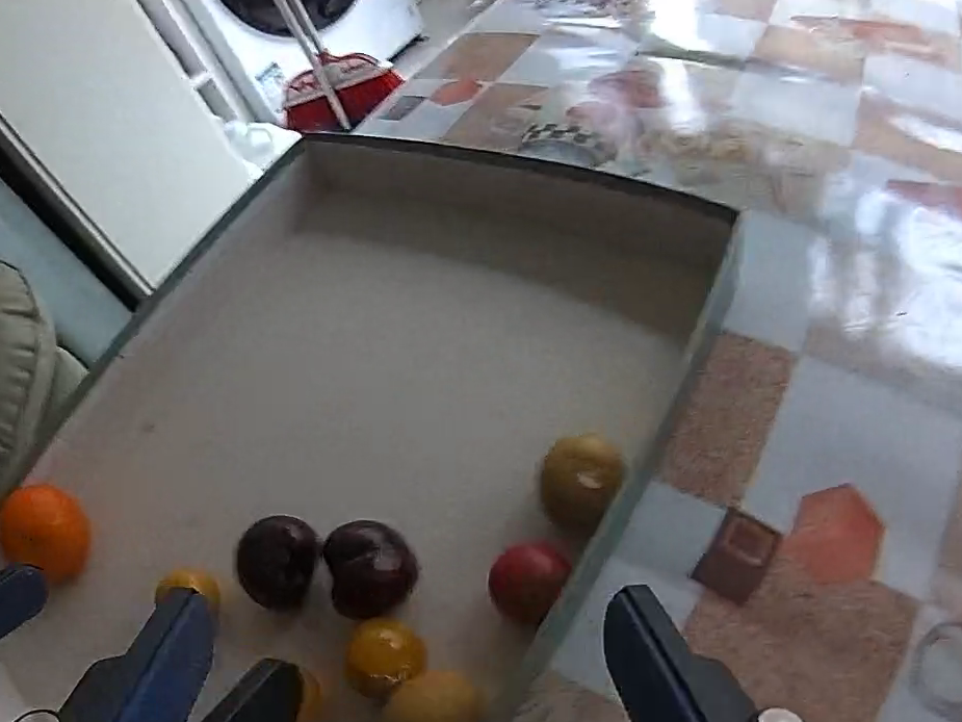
Which way should the gripper drift, right or left, to bump into the orange fruit at <44, 526>? Answer: left
With x counting up from the image's left edge, would assigning the orange fruit at <44, 526>'s x to the round yellow fruit at <580, 474> by mistake give an x that is too small or too large? Answer: too small
In the OpenGL convention, where the camera looks down the negative z axis, which object has the more negative z value, the yellow-brown round fruit at <436, 710> or the orange fruit at <44, 526>? Answer: the orange fruit
